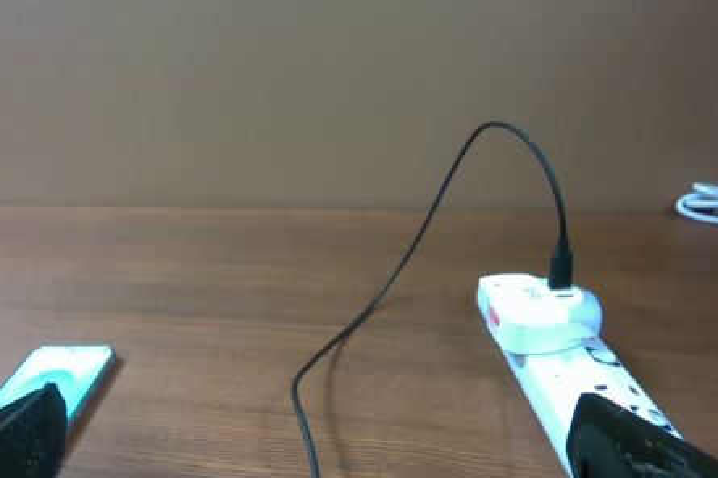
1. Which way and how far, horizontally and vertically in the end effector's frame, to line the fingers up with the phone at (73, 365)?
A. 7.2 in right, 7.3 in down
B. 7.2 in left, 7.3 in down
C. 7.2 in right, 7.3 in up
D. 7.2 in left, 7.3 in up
B.
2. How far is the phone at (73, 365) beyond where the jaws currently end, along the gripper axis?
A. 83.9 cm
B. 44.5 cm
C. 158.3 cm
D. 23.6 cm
D.
